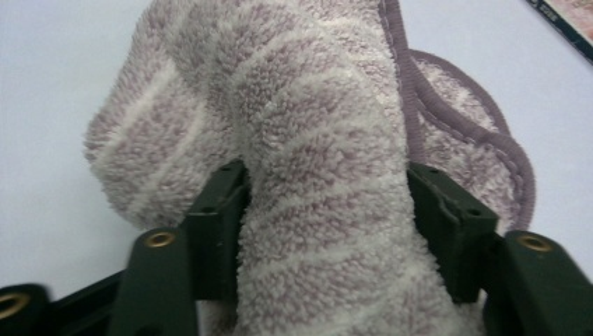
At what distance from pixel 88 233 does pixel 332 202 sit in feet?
0.300

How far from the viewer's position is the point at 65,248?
0.102 meters

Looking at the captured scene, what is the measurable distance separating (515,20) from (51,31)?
24.6cm

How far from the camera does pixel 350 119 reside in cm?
6.6

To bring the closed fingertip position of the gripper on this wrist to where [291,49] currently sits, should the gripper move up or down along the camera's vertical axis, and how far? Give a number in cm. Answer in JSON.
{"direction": "up", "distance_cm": 3.5}

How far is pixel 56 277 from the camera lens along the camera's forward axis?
0.098 meters

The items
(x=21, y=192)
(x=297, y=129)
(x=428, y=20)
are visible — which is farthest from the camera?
(x=428, y=20)

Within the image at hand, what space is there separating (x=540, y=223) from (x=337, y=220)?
0.321ft

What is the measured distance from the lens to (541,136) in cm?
13.1

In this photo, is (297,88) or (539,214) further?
(539,214)

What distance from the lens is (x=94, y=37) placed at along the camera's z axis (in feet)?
0.491

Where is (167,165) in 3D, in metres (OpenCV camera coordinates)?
(-0.036, -0.001, 0.085)

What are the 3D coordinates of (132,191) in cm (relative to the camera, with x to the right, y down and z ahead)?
(-4.5, 0.6, 8.4)

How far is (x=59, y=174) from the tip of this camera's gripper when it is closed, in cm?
10.0

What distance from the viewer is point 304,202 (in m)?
0.064

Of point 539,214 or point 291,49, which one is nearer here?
point 291,49

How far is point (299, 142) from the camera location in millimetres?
66

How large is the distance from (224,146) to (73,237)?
0.066 metres

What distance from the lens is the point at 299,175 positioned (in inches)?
2.59

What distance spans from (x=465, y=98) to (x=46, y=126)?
6.42 inches

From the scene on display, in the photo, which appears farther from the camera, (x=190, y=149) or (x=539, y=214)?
(x=539, y=214)

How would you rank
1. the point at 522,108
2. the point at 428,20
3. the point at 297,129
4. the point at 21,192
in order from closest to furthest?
the point at 297,129
the point at 21,192
the point at 522,108
the point at 428,20

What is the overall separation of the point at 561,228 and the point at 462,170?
53 mm

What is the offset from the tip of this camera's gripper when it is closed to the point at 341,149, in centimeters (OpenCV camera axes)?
(0.0, -1.2, -4.9)

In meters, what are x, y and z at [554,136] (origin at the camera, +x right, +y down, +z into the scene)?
(0.113, -0.014, 0.132)

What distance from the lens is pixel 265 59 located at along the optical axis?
72 mm

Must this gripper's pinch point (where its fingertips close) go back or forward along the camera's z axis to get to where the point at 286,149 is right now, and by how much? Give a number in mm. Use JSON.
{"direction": "back", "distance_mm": 46}
